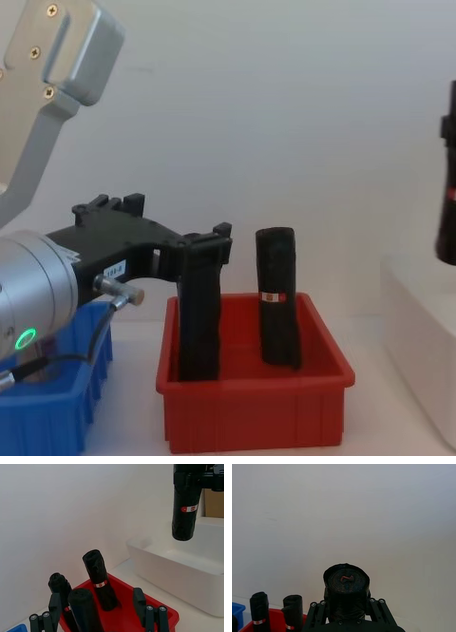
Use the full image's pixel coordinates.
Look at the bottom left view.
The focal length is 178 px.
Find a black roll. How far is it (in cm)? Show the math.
Position in the image: (83, 608)
Edges: (73, 615), (96, 608)
Size in the image = sqrt((96 - 73)^2 + (615 - 608)^2) = 24 px
Actual size ≈ 3.8 cm
Distance = focal length * actual size / size in the image = 178 * 3.8 / 24 = 28.2 cm
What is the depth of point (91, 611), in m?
0.282
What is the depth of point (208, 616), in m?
0.364
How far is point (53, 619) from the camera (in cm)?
15.3
